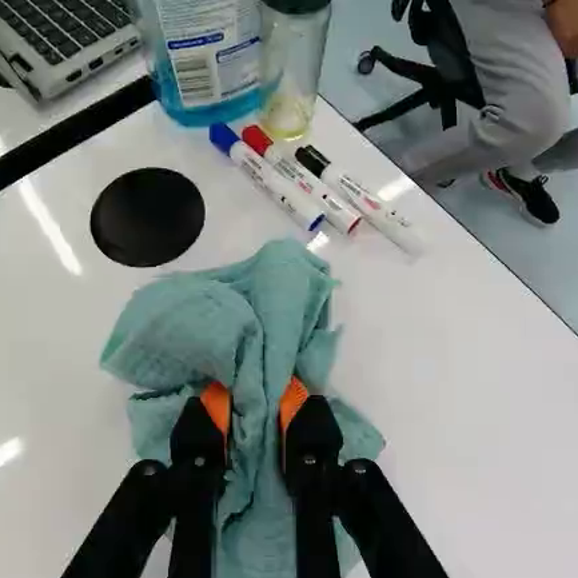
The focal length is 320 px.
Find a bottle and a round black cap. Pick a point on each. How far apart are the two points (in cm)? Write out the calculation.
Bottle: at (294, 26), depth ≈ 19.1 cm
Round black cap: at (150, 212), depth ≈ 25.1 cm
Gap across the image ≈ 14.1 cm
Depth gap = 25.1 - 19.1 = 6.0 cm
Distance = √(gap across the image² + depth gap²) = √(14.1² + 6.0²) = 15.3 cm
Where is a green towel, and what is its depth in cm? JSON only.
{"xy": [240, 326], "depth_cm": 13.0}
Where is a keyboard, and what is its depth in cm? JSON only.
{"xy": [58, 27], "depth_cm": 27.7}
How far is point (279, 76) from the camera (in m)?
0.23
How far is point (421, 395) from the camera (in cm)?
21.4
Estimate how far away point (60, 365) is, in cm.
22.2
